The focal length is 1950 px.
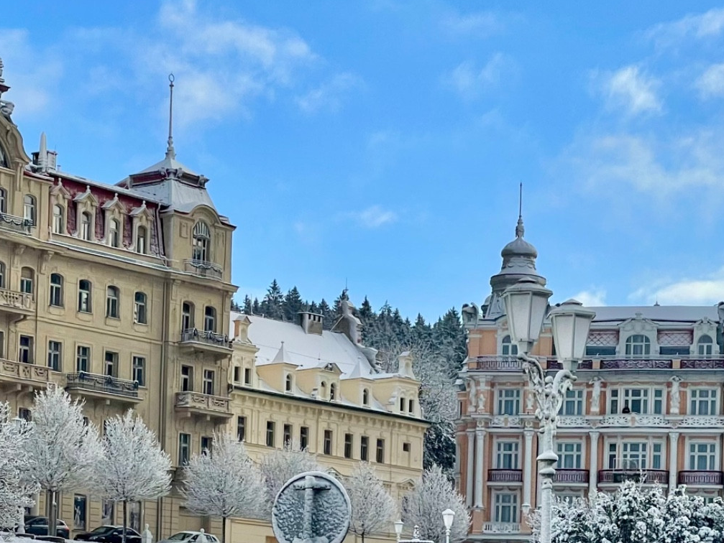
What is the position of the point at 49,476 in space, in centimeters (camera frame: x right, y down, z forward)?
(-1242, 815, 7679)

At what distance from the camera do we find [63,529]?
7786 centimetres

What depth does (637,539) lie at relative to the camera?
44.9 meters

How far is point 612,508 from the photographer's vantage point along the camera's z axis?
4648 cm

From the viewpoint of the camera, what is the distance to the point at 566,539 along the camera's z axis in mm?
45873

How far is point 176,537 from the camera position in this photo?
260 ft

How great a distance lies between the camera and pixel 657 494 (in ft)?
155

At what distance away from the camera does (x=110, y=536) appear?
7385 centimetres

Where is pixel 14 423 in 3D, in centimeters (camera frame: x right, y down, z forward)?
(-1195, 523, 6651)

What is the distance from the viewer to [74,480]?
78380mm

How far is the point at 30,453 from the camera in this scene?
7431 centimetres

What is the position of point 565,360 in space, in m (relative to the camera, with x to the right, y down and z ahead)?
(2.36, 1.04, 22.72)
